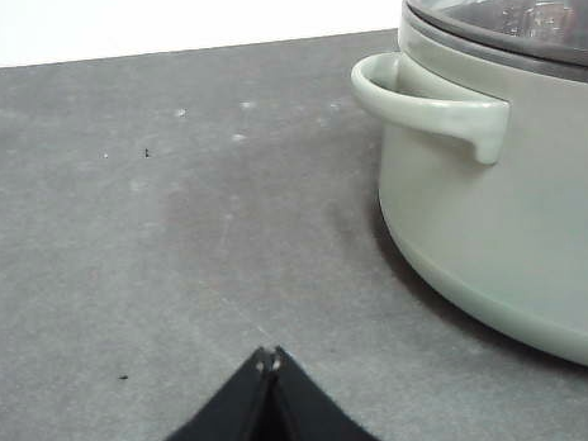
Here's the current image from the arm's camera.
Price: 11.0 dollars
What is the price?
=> The price is 11.0 dollars.
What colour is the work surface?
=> The surface is grey.
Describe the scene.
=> A pale green-grey pot with a see-through lid sits on a grey surface at the right of the view. The surface has a few small specks and marks on it, and the dark tip of a gripper shows at the bottom. The background beyond the surface is bright white.
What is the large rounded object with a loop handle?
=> A cooking pot
Tell me whether the pot near (x=539, y=199) is closer to the camera than the spot at pixel (x=127, y=76). True or false?
=> True
whether the spot at pixel (x=333, y=226) is farther from the viewer than the spot at pixel (x=524, y=224)
True or false?
=> True
